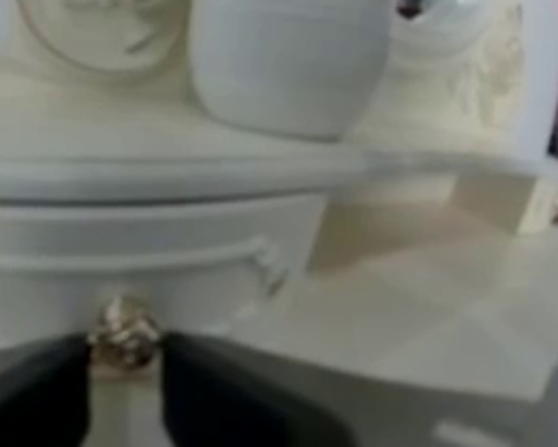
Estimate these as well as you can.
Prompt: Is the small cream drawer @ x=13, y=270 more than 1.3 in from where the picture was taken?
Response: Yes.

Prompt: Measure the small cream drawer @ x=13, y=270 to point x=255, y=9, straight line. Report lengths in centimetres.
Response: My estimate is 13.2 cm.

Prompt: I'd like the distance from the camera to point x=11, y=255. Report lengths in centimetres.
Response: 7.8 cm.

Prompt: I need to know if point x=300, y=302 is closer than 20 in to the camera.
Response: Yes.

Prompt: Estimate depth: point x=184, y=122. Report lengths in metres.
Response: I'd say 0.141 m.

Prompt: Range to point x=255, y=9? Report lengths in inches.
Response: I'd say 4.5 in.

